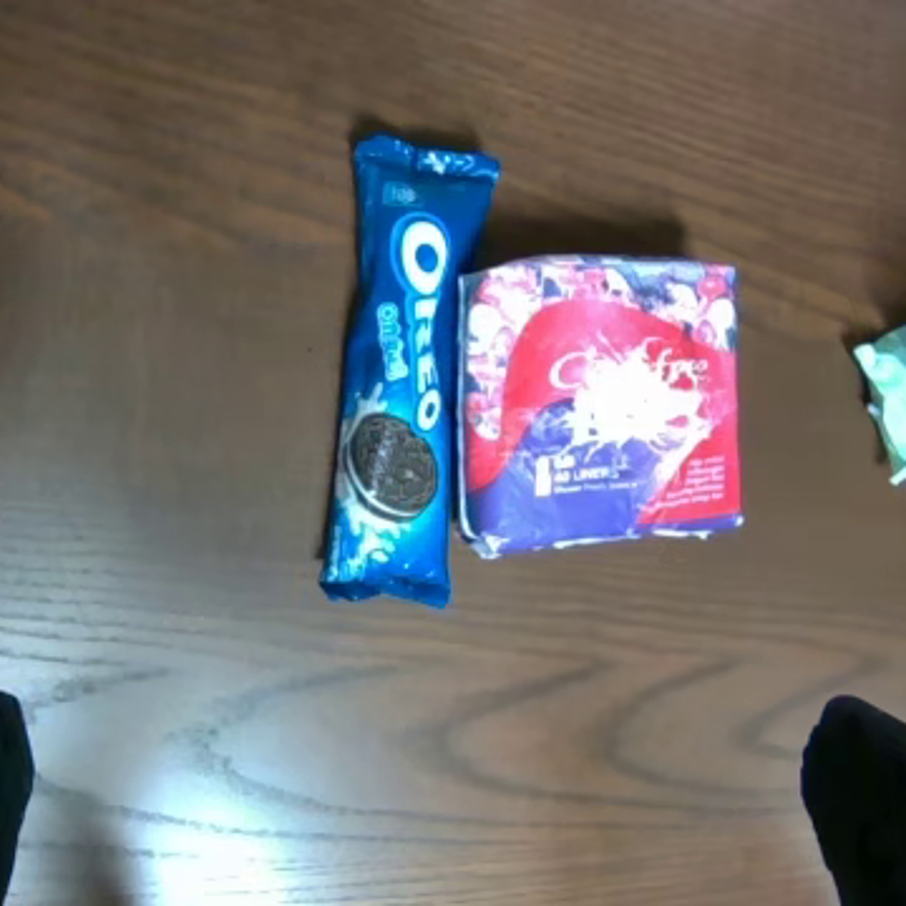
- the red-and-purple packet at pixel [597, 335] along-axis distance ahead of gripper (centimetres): 25.4
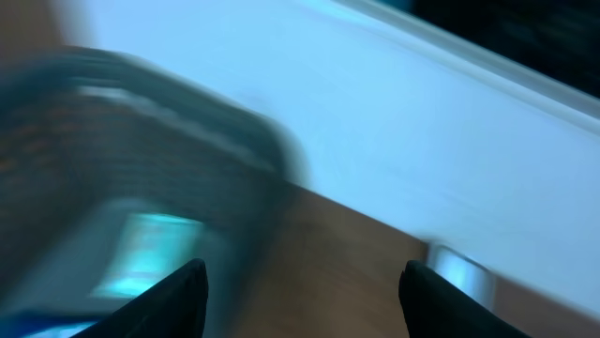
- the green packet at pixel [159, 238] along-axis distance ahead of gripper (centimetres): 30.9
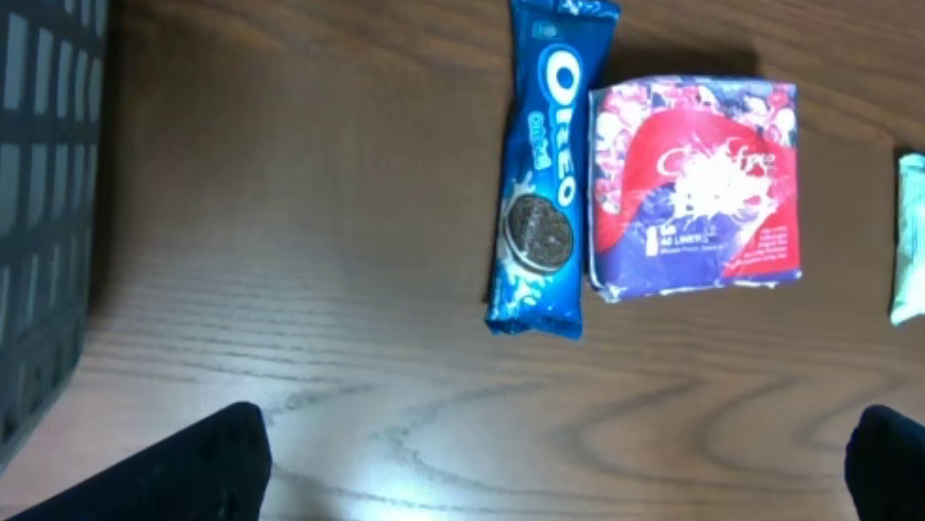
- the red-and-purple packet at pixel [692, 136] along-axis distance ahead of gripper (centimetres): 25.4
